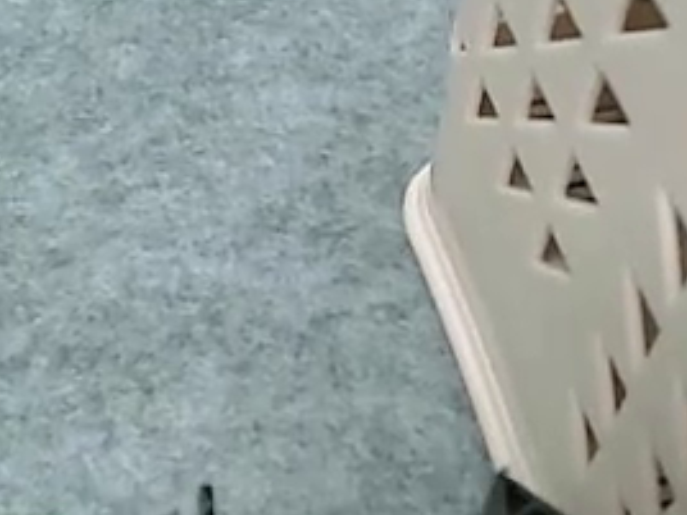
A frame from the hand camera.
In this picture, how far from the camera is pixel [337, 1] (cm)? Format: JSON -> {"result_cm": 23.7}
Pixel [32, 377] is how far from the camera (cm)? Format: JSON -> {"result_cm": 18.6}
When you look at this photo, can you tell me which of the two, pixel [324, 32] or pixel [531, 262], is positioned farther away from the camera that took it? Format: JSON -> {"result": "pixel [324, 32]"}
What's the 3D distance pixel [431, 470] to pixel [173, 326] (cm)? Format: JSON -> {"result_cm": 4.9}
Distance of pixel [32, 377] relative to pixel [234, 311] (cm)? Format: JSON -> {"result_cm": 3.5}
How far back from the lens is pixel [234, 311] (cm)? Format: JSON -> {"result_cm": 19.7}
